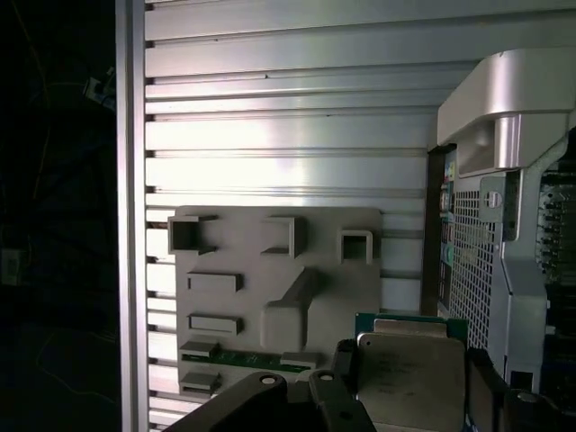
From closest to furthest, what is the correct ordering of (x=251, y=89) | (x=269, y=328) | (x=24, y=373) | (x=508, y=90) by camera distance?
1. (x=508, y=90)
2. (x=269, y=328)
3. (x=251, y=89)
4. (x=24, y=373)

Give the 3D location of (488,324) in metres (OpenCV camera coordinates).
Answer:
(0.116, 0.058, 0.203)

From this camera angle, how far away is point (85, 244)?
1348mm

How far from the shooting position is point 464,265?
25.2 centimetres

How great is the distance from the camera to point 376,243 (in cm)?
34.7

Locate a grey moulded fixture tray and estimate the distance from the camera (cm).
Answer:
[269, 269], 36.9 cm

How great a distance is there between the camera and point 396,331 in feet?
0.524

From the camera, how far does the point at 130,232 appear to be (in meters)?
0.406

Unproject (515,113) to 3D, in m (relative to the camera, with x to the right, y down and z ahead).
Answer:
(0.112, -0.053, 0.172)

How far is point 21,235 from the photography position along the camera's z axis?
140.9 centimetres

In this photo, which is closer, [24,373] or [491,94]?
[491,94]

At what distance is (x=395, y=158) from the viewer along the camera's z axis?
1.125ft

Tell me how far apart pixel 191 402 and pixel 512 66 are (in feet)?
1.403

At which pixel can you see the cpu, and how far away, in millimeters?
(409,379), 154 millimeters

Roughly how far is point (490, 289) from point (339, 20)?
285 mm

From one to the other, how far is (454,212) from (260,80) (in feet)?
0.748

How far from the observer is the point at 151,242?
0.402 m

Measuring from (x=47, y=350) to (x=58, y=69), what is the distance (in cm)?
110.3

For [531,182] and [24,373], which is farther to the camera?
[24,373]
